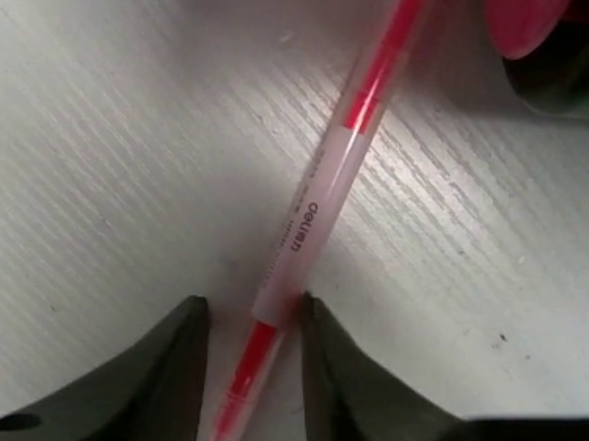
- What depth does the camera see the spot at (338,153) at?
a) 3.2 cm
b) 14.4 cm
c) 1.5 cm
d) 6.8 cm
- b
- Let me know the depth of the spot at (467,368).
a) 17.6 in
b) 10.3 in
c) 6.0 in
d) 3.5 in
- c
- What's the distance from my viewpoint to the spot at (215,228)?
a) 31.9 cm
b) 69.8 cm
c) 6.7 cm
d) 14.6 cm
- d
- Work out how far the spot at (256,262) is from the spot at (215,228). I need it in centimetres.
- 1.3 cm
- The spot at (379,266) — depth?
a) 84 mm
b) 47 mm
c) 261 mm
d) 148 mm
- d
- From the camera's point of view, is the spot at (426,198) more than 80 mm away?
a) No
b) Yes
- b
